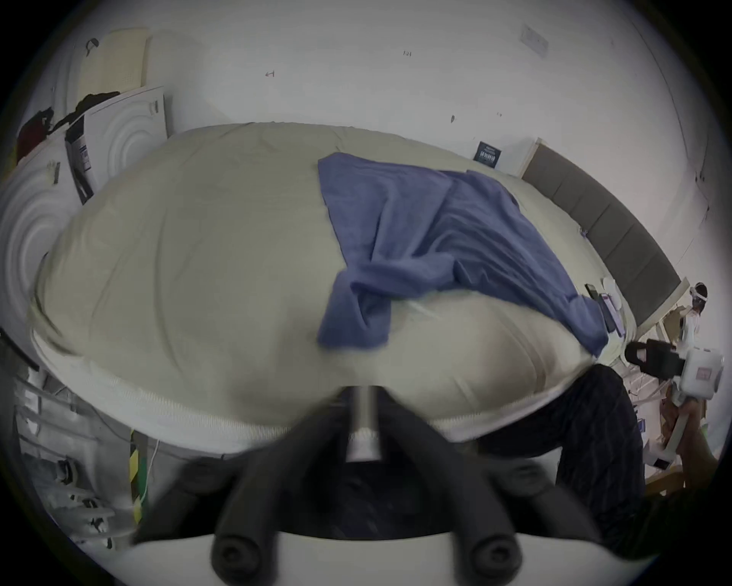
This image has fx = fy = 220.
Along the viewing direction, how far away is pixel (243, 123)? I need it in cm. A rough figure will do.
~57cm
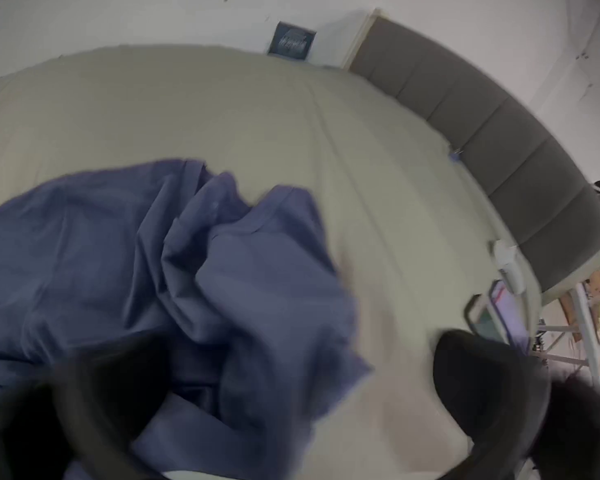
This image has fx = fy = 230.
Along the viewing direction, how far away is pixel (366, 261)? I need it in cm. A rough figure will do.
~26cm
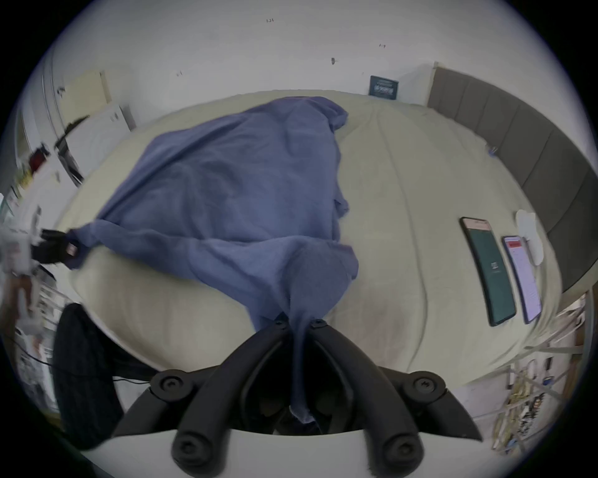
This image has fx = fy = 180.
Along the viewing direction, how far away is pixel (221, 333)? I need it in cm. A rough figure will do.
~13cm
